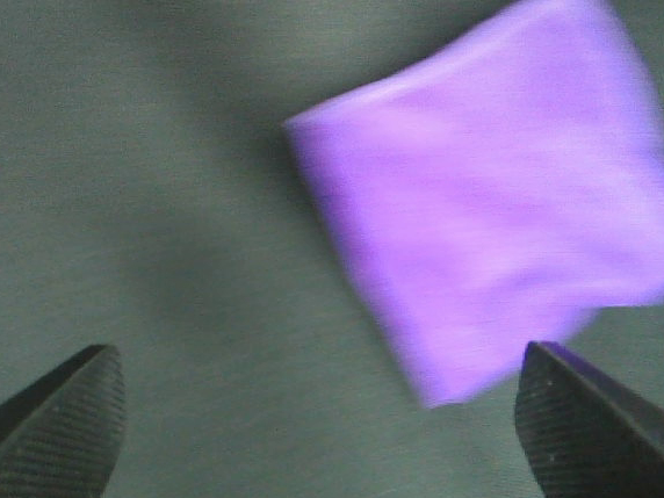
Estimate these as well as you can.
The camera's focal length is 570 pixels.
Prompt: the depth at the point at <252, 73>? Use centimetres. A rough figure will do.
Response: 34 cm

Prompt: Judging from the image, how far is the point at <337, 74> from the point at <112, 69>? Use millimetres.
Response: 134 mm

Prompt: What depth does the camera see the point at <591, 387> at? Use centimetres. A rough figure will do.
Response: 10 cm

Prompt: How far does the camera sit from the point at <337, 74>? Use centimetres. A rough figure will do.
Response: 34 cm

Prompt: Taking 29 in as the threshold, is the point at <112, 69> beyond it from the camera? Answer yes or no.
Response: no

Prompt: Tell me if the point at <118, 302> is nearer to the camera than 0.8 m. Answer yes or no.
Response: yes

